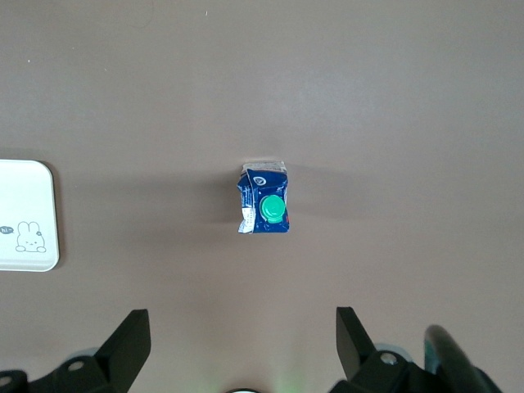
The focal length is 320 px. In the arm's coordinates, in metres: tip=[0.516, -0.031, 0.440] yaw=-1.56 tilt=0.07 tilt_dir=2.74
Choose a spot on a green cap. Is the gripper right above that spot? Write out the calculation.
Green cap: pixel (272, 205)
Spot straight below the gripper: (258, 210)
Offset right in the image ≈ 0.017 m
Offset up in the image ≈ 0.007 m
Image right, in the arm's axes = (cos(yaw), sin(yaw)) = (cos(-1.56), sin(-1.56)) = (0.011, -1.000)
Image up, in the arm's axes = (-sin(yaw), cos(yaw)) = (1.000, 0.011)
Move = offset right · image right + offset up · image up = 0.017 · (0.011, -1.000) + 0.007 · (1.000, 0.011) = (0.007, -0.017) m
Target = tip + move = (0.516, -0.031) + (0.007, -0.017) = (0.523, -0.048) m
Length of the move = √(0.007² + (-0.017)²) = 0.018 m
Lined up (within 0.02 m)? 0.018 < 0.02, so yes
